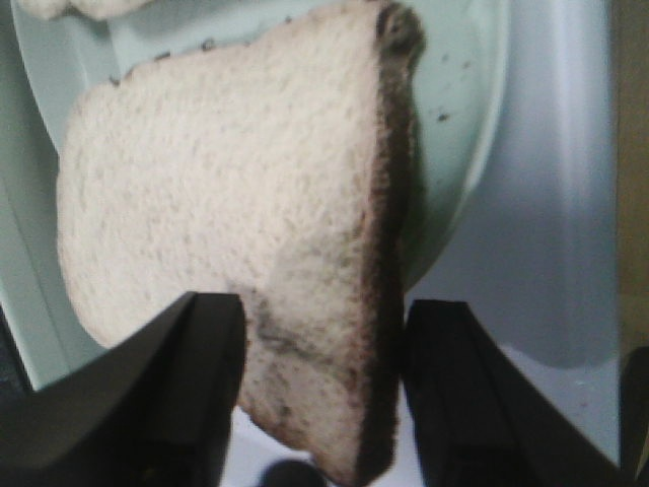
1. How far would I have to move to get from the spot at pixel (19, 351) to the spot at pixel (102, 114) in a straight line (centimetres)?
10.5 cm.
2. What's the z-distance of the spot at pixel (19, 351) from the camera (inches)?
7.9 in.
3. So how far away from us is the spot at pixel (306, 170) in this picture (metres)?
0.117 m.
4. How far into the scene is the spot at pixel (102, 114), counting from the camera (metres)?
0.168 m.
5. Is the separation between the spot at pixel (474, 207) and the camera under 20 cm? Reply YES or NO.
YES.
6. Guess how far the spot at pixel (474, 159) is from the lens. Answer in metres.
0.124 m.
